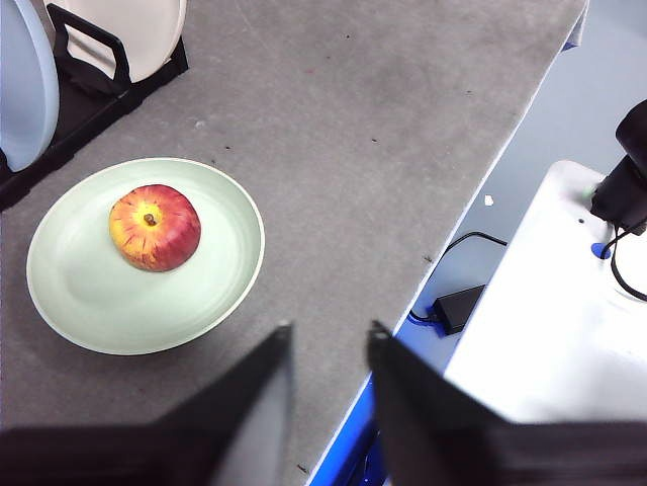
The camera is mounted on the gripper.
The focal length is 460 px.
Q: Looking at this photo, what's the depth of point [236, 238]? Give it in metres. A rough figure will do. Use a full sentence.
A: From the viewpoint of this photo, point [236, 238] is 0.43 metres away.
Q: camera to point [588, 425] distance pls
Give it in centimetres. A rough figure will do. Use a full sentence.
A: The z-distance from the camera to point [588, 425] is 6 centimetres.
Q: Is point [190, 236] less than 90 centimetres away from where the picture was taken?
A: Yes
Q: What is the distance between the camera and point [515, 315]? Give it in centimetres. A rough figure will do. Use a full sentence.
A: Seen from the camera, point [515, 315] lies at a depth of 42 centimetres.
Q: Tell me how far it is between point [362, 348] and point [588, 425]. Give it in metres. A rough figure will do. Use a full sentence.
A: From point [362, 348] to point [588, 425] it is 0.35 metres.
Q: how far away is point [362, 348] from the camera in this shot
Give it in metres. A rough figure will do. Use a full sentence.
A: Along the camera's viewing axis, point [362, 348] is 0.40 metres out.
